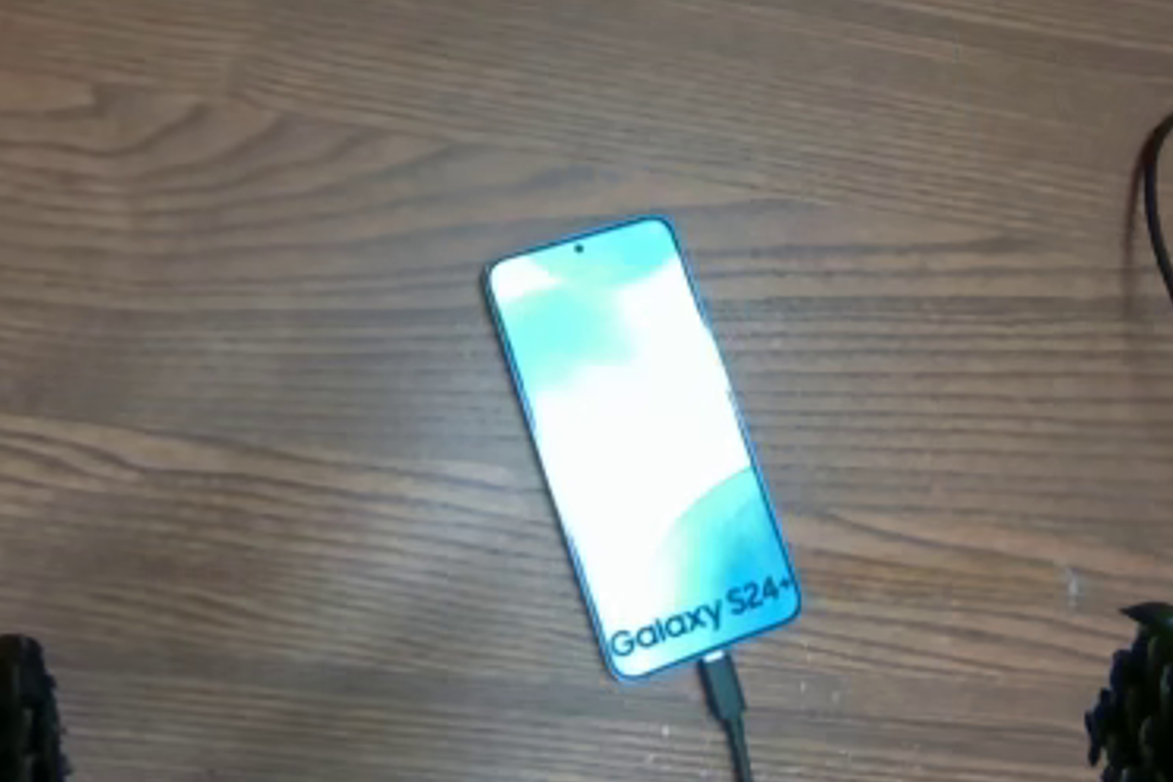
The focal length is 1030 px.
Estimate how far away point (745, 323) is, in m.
0.396
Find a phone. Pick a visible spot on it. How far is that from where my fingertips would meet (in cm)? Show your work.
Where the fingertips would meet: pixel (540, 692), depth ≈ 9.5 cm
Phone: pixel (629, 405), depth ≈ 37.4 cm
Forward = object depth − fingertip depth = 37.4 − 9.5 = 27.9 cm
Right of the fingertips ≈ 2.9 cm
Down from the fingertips ≈ -0.6 cm
Straight-line distance = √(forward² + right² + down²) = √(27.9² + 2.9² + (-0.6)²) = 28.1 cm
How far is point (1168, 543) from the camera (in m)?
0.407
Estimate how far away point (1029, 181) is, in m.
0.428
